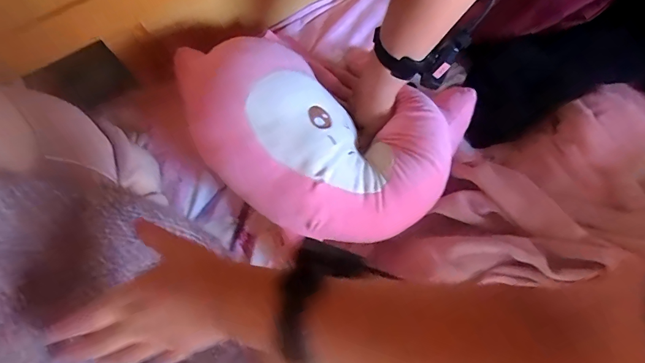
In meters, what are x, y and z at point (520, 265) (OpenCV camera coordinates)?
(0.270, 0.114, 0.519)

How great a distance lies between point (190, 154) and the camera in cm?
63.1

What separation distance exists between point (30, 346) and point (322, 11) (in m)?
0.650

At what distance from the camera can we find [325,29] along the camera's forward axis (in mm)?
696

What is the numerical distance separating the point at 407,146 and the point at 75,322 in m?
0.436

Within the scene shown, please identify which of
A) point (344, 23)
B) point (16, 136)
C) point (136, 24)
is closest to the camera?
point (16, 136)

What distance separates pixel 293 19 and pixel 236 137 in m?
0.339

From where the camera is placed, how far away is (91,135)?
50.0cm

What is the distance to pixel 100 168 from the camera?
0.479 meters

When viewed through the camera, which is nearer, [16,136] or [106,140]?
[16,136]

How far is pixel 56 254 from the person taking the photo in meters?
0.396

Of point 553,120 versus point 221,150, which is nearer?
point 221,150

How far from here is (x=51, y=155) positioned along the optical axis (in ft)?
1.419

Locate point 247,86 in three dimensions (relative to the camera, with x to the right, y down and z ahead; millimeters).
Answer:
(-102, -129, 515)

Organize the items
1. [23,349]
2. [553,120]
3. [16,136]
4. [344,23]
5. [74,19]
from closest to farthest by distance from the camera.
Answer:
[23,349]
[16,136]
[74,19]
[553,120]
[344,23]

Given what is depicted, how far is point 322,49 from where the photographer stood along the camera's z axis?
689 millimetres

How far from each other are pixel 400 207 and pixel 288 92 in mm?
221

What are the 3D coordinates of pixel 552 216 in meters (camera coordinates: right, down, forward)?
(0.329, 0.051, 0.544)

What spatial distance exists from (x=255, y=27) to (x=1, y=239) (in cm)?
48.9

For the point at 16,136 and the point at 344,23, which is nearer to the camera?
the point at 16,136

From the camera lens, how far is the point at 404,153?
0.534 m

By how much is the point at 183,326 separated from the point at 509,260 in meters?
0.427

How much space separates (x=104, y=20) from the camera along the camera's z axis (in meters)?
0.518
